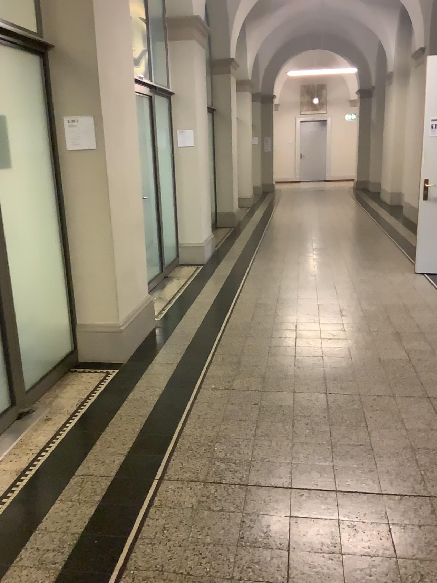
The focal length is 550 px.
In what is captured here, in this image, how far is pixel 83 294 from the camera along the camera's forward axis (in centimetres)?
402

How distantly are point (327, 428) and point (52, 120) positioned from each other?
2628mm

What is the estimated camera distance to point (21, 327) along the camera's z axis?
3.29 meters

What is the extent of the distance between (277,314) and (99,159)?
2.11 metres

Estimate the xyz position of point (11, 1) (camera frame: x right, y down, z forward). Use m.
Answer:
(-1.36, -1.90, 3.59)

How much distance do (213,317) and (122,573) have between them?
304cm

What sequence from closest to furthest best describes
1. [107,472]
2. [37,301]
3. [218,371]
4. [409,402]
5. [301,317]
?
1. [107,472]
2. [409,402]
3. [37,301]
4. [218,371]
5. [301,317]

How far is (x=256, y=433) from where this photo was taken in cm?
299

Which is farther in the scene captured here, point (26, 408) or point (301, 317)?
point (301, 317)

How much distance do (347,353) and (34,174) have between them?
2.49 meters

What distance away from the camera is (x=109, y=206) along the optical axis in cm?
383

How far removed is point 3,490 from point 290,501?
1313 millimetres

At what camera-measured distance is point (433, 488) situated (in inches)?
96.7

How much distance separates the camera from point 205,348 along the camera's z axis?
4.25m

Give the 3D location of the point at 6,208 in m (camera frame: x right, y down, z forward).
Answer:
(-1.20, -0.47, 3.09)

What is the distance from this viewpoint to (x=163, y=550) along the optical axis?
2141 mm

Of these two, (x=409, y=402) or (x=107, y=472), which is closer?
(x=107, y=472)

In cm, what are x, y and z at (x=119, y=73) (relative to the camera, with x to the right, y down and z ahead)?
(-67, -148, 373)

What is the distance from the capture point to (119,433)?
9.96 ft

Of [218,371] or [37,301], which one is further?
[218,371]

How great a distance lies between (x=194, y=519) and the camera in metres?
2.32

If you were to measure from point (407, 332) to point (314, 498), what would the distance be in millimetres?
2370

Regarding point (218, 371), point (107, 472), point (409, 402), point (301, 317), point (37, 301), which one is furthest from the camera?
point (301, 317)
